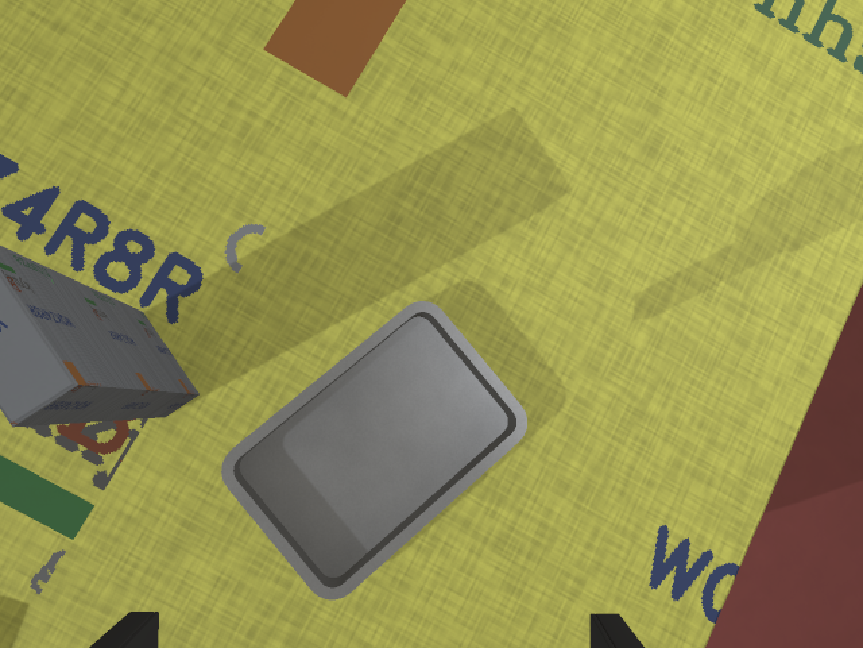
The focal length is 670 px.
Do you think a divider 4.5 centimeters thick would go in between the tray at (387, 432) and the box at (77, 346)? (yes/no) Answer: No
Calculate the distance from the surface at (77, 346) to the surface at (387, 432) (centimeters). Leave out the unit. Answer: 13.5
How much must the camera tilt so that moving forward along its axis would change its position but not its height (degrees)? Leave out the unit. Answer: 80
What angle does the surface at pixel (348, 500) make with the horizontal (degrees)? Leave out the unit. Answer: 0
